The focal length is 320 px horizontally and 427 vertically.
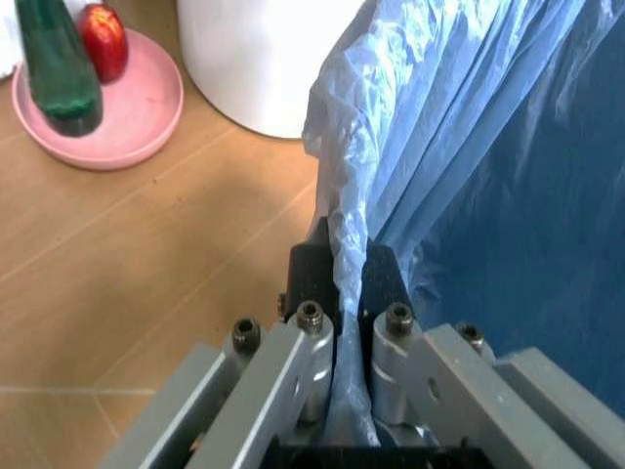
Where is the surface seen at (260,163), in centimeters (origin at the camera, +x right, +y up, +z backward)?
(-8.5, 9.3, -54.3)

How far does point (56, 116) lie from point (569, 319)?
579 mm

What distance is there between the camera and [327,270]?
110 mm

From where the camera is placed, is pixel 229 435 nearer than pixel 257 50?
Yes

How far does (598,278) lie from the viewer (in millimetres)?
196

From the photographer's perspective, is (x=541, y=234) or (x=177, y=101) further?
(x=177, y=101)

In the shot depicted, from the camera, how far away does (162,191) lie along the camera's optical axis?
1.550 ft

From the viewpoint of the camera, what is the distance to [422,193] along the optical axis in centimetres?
20.9

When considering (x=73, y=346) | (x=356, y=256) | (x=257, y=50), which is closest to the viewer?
(x=356, y=256)

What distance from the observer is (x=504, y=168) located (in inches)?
8.22

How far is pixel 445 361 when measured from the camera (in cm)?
7.2

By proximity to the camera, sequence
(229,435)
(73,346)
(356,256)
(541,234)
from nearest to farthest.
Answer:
(229,435)
(356,256)
(541,234)
(73,346)

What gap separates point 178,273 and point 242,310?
9.6 centimetres

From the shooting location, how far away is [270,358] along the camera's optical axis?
0.254 ft

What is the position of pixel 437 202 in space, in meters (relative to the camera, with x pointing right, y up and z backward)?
(0.088, 0.017, -0.220)

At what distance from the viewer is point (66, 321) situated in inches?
14.84

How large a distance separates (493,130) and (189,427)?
199 mm

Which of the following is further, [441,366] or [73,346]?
[73,346]

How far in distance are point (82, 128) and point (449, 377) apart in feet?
1.743

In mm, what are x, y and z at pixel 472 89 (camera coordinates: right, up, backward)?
(87, 59, -171)

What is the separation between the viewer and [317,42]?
0.447m

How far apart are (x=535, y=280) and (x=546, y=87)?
101mm

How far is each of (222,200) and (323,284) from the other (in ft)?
1.376
